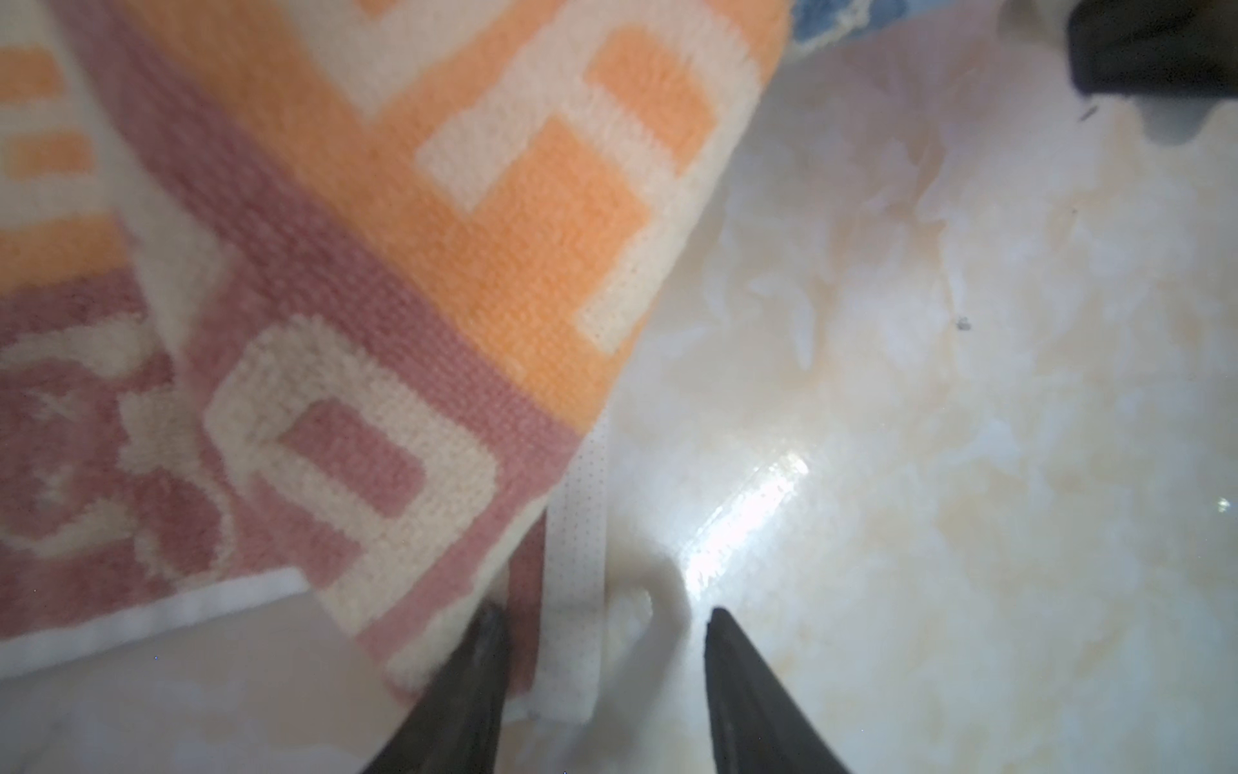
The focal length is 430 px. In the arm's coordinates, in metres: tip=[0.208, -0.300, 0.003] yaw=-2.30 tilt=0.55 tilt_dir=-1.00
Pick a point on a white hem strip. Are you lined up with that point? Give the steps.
White hem strip: at (576, 569)
Where the gripper would land: (600, 634)
Gap right in the picture ≈ -0.006 m
Gap up in the picture ≈ 0.014 m
Picture right, in the arm's axes = (cos(yaw), sin(yaw)) = (cos(-2.30), sin(-2.30)) = (-0.666, -0.746)
Picture up, in the arm's axes = (-sin(yaw), cos(yaw)) = (0.746, -0.666)
Move = gap right × picture right + gap up × picture up = -0.006 × (-0.666, -0.746) + 0.014 × (0.746, -0.666) = (0.014, -0.005) m
Goal = tip + move = (0.208, -0.300) + (0.014, -0.005) = (0.222, -0.305) m
Length of the move = √(0.014² + (-0.005)²) = 0.015 m
Lined up (within 0.02 m)? 0.015 < 0.02, so yes
